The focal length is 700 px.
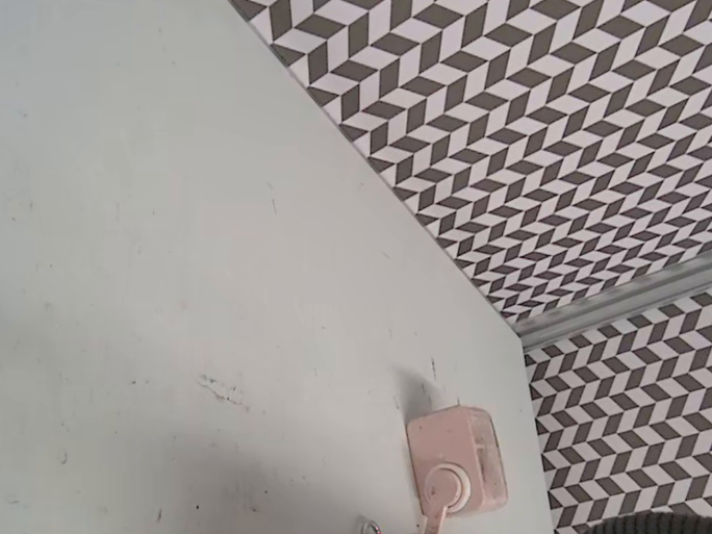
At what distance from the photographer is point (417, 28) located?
1.985 feet

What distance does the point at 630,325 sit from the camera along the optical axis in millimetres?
944

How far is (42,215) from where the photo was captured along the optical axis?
1.029ft

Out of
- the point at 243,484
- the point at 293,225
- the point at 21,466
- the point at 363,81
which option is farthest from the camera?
the point at 363,81

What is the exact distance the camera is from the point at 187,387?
0.35 metres

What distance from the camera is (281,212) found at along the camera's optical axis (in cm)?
50.3

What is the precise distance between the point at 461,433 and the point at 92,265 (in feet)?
1.00

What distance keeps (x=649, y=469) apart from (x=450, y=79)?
0.52 m

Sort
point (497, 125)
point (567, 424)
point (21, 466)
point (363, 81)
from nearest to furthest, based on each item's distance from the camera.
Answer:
1. point (21, 466)
2. point (363, 81)
3. point (497, 125)
4. point (567, 424)

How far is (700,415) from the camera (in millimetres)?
851

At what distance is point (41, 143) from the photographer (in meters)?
0.33

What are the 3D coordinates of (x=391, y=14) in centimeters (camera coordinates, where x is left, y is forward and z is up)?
(-3.0, 59.4, 17.4)

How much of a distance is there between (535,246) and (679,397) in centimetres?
25.9

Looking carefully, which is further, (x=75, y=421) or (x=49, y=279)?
(x=49, y=279)

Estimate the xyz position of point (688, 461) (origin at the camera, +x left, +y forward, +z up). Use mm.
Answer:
(-407, 835, -226)

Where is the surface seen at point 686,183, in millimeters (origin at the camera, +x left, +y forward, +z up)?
(-354, 789, 74)

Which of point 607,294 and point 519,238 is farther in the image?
point 607,294

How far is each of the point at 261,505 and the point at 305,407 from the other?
0.09 meters

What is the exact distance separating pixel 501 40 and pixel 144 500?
1.545 ft

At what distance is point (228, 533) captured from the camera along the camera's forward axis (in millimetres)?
335

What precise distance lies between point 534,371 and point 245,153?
634 mm

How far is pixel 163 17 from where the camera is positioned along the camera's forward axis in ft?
1.50

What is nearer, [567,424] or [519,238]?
[519,238]
